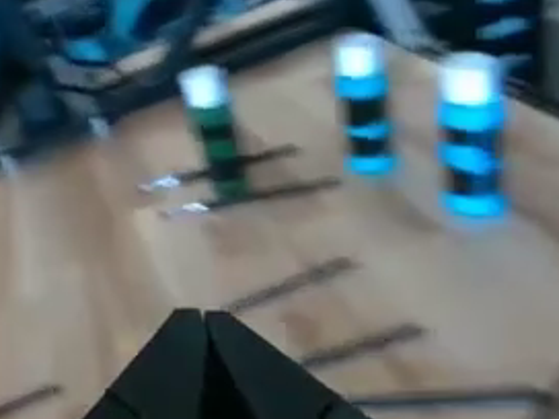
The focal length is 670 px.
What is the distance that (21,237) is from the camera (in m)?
0.553

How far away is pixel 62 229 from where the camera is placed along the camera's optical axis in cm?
55.0

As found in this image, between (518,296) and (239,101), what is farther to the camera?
(239,101)

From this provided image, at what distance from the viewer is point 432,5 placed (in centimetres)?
80.0

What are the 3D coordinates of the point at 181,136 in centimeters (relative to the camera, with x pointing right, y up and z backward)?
(-9.7, 7.1, -65.1)

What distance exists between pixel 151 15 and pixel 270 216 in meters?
1.812

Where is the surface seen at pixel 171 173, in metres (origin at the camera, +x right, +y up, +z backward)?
(-0.097, 0.032, -0.590)

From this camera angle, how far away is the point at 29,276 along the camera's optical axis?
1.634 feet

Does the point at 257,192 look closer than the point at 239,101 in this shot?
Yes

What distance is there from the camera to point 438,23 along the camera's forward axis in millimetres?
810

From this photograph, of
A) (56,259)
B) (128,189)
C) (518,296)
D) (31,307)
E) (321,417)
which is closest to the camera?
(321,417)

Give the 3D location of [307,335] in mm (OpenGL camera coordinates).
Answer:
(14, -73, -395)

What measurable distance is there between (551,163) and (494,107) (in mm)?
96

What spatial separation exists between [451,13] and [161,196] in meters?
0.433

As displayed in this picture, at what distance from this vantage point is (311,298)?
422 millimetres

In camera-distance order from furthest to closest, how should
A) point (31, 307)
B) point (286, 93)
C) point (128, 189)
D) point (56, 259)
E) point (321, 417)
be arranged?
point (286, 93) > point (128, 189) > point (56, 259) > point (31, 307) > point (321, 417)

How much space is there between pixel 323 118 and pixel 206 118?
0.476 ft

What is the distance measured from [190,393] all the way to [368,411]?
0.937ft

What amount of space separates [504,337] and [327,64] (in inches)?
16.24

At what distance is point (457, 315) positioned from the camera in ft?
1.281

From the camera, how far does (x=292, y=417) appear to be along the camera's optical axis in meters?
0.071

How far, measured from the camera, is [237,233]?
1.623 feet

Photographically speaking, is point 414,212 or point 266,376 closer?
point 266,376
